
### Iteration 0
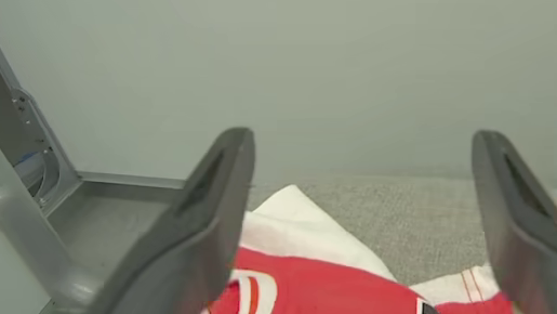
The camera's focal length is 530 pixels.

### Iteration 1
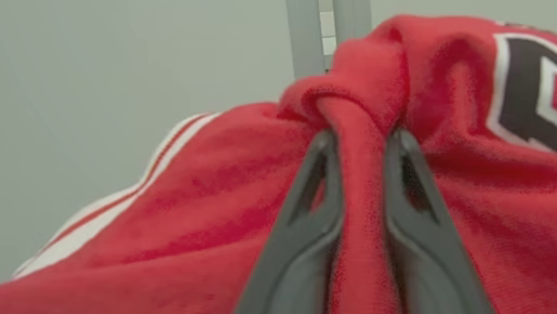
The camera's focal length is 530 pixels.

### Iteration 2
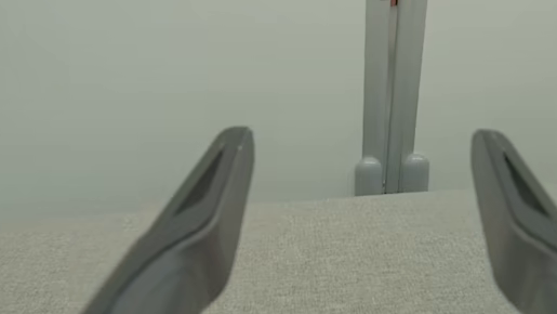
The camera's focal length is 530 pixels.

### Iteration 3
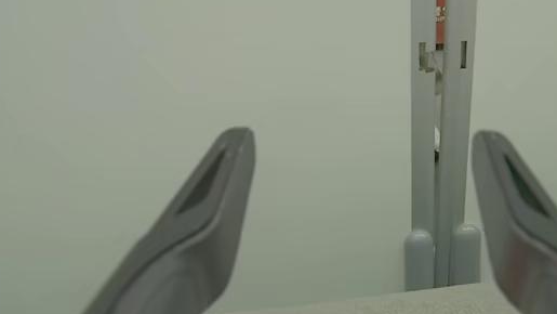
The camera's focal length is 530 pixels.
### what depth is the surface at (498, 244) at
8.3 cm

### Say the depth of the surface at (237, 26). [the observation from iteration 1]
49.2 cm

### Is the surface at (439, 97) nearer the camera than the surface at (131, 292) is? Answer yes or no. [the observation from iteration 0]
No

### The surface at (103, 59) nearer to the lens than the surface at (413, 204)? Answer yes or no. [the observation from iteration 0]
No

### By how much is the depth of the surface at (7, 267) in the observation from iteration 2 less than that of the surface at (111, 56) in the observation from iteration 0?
33.9 cm

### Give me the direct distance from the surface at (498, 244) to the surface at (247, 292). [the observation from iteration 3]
67.2 cm

